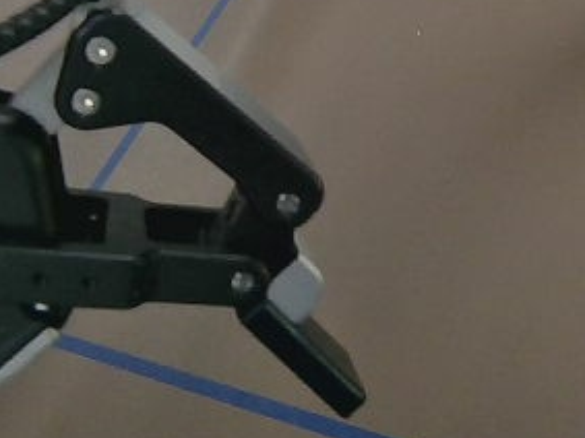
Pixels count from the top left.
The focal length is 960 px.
is pixel column 462, row 418 behind pixel column 478, row 75 depth-wise
(A) No (B) Yes
A
What is the depth value of pixel column 455, row 422?
(A) 34.1 cm (B) 52.5 cm (C) 80.7 cm
B
Is distance camera to pixel column 408, row 1 smaller than 48 cm?
(A) Yes (B) No
B
